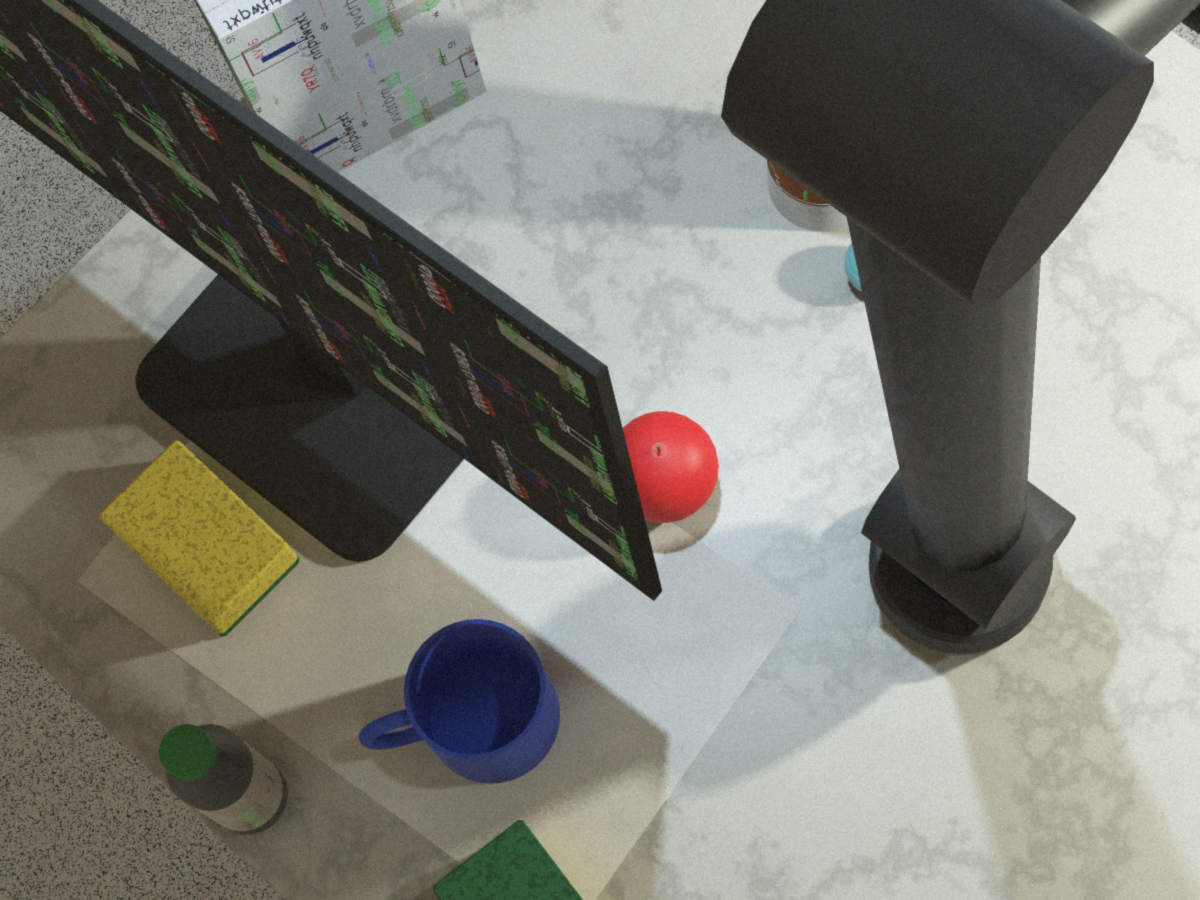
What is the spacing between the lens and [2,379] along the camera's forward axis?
1486 mm

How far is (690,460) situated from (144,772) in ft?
3.001

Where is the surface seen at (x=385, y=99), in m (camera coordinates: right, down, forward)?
(-0.145, -0.236, 1.464)

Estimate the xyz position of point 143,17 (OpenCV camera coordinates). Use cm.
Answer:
(-49.1, -46.6, 233.8)

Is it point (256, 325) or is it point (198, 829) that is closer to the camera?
point (256, 325)

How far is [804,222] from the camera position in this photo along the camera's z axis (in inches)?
57.43

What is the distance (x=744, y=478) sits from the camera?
141.5 centimetres

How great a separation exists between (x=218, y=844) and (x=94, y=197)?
2.288 feet

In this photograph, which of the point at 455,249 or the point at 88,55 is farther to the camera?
the point at 455,249

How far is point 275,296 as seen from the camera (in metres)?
1.279

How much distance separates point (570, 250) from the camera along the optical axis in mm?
1479

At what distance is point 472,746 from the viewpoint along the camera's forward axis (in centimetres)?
137.0

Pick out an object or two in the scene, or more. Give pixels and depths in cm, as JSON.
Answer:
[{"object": "monitor", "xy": [329, 297], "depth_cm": 116.7}, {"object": "sponge", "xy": [200, 538], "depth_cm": 139.8}]

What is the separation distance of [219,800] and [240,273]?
311 mm

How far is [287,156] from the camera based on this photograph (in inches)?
38.02

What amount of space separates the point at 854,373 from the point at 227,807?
49.1 centimetres

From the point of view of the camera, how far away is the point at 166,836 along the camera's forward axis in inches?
80.58

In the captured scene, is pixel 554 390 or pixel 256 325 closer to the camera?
pixel 554 390
